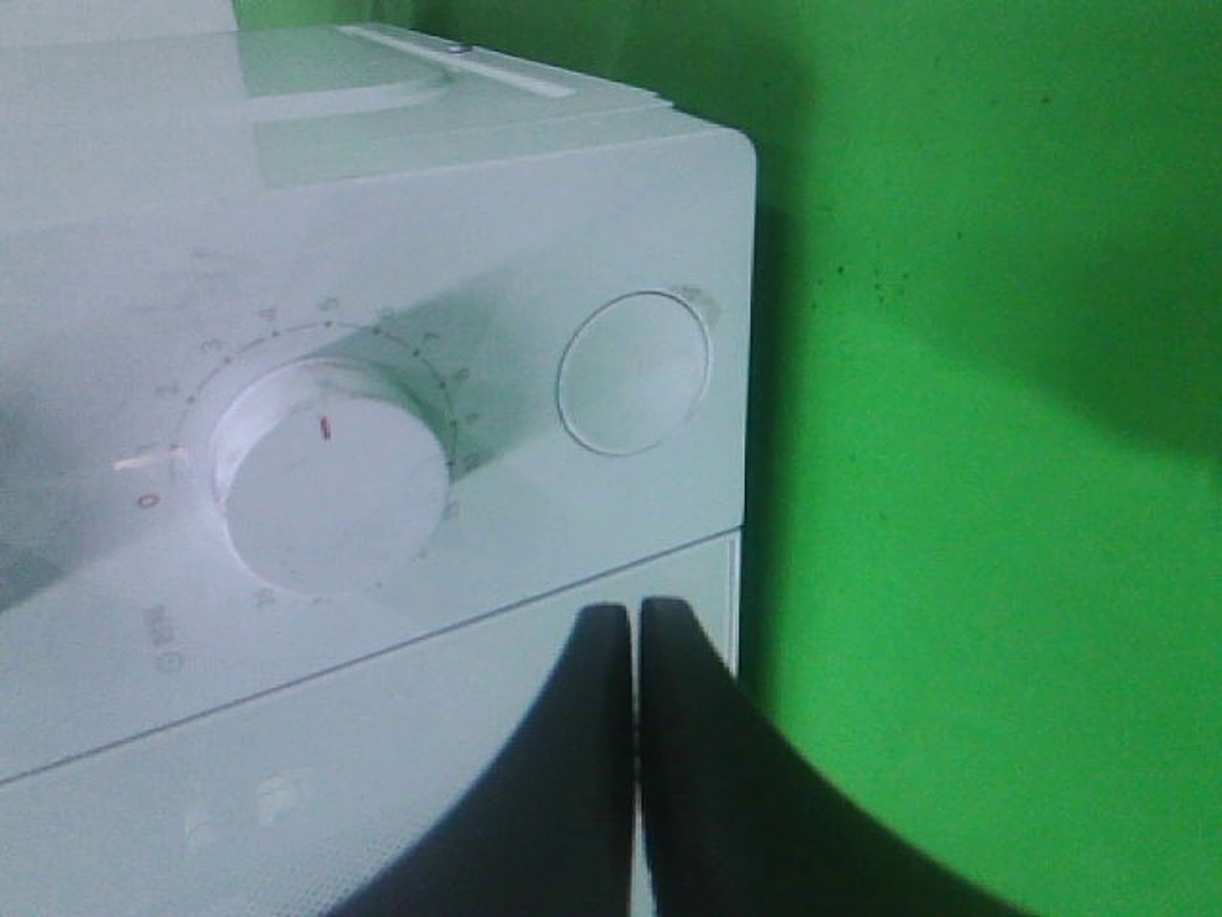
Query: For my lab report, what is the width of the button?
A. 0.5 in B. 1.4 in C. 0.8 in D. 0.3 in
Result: B
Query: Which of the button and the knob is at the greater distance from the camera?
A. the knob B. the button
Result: B
